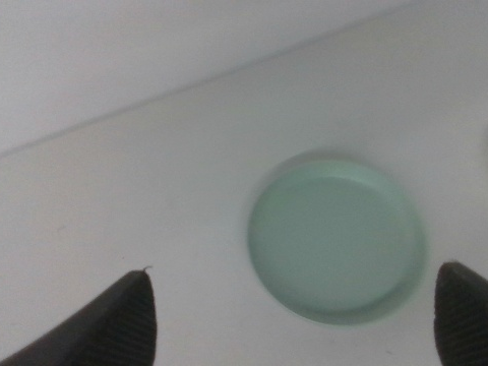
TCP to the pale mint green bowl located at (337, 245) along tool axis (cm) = 33.1
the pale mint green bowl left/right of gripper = right
